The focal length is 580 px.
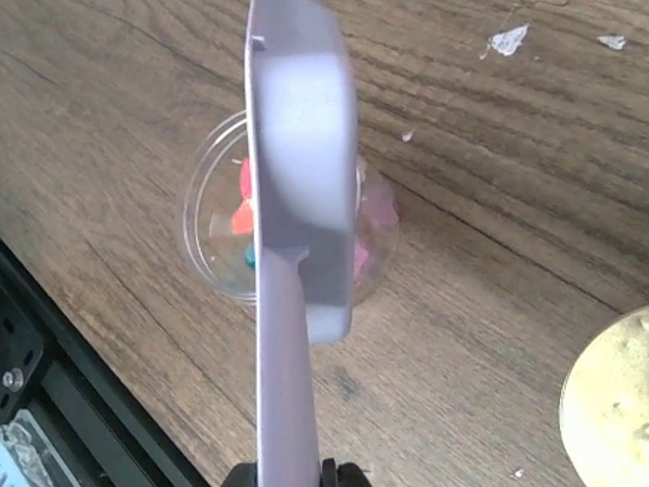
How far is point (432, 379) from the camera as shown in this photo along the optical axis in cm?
24.8

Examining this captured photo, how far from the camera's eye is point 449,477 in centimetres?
23.4

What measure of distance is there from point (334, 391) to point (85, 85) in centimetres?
29.8

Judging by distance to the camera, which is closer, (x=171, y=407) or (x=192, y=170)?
(x=171, y=407)

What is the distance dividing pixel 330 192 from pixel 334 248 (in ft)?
0.05

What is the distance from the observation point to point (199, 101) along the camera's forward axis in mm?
357

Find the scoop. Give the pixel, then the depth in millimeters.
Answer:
(300, 156), 124 millimeters

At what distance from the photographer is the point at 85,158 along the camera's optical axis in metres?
0.40

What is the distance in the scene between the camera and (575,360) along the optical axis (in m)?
0.22

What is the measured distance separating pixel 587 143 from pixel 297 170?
0.17m

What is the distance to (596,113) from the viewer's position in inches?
9.64

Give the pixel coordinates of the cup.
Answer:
(201, 198)

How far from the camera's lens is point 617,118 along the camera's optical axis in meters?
0.24

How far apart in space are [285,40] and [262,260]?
49 millimetres

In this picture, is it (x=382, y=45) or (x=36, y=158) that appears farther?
(x=36, y=158)

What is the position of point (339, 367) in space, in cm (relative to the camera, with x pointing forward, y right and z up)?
(26.9, 0.7, -5.8)

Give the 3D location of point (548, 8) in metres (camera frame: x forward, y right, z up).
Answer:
(0.266, 0.097, 0.102)

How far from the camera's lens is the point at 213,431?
293 millimetres
